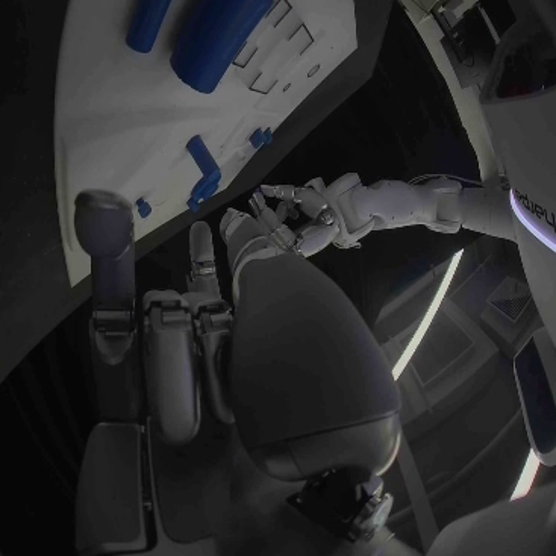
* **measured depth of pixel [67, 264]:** 14.8cm
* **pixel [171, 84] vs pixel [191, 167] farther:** pixel [191, 167]
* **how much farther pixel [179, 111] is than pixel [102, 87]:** 6.7cm
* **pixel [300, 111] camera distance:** 39.4cm
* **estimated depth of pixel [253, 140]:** 29.0cm
